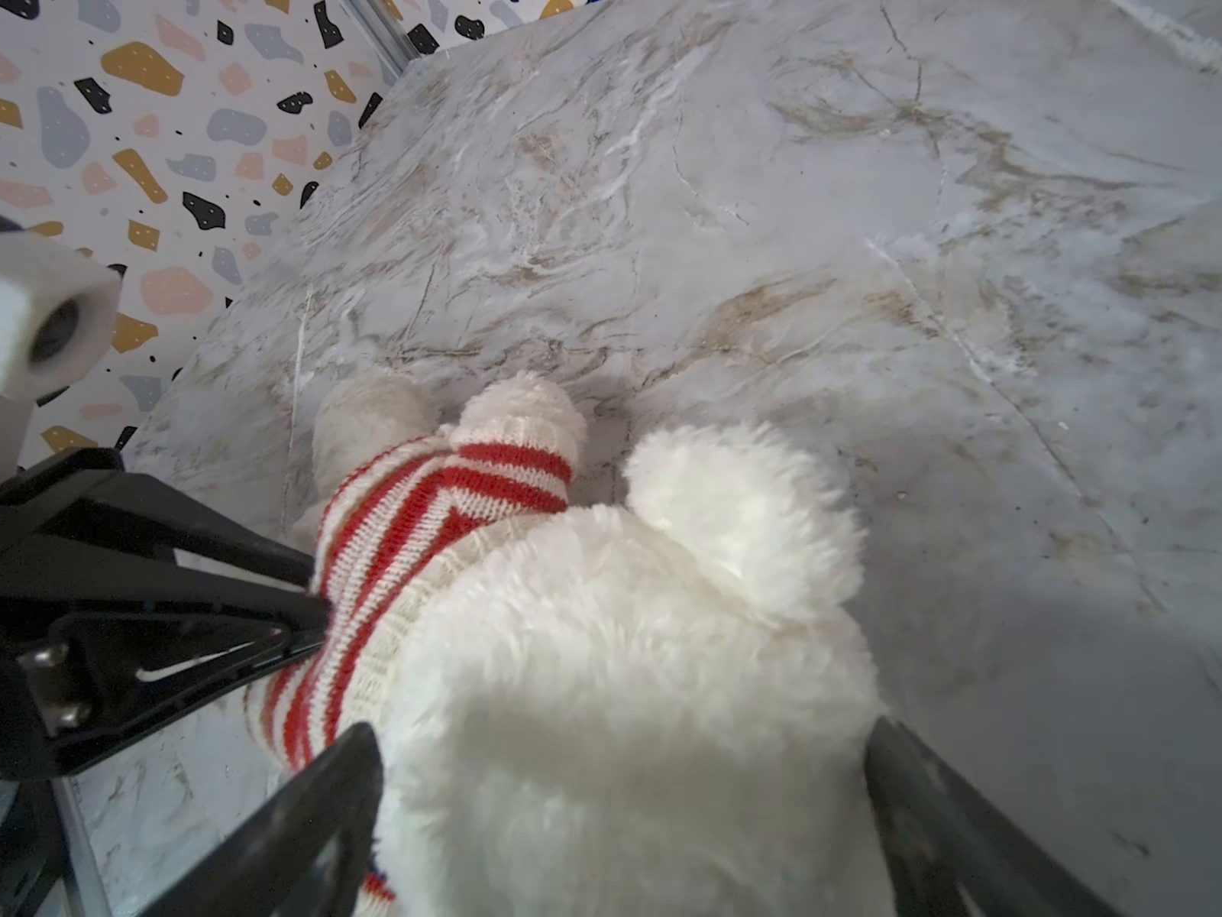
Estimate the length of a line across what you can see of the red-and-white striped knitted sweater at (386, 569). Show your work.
Actual size: about 12.7 cm
Endpoints: (249, 721), (508, 436)
Size in pixels = sqrt((508 - 249)^2 + (721 - 436)^2) = 385 px
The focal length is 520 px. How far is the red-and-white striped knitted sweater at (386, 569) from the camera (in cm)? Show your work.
Depth = focal length * actual size / size in pixels = 520 * 12.7 / 385 = 17.2 cm
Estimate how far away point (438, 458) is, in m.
0.181
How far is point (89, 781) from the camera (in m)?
0.313
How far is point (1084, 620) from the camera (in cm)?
14.6
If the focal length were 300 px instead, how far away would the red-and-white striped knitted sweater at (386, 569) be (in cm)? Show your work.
Depth = focal length * actual size / size in pixels = 300 * 12.7 / 385 = 9.9 cm
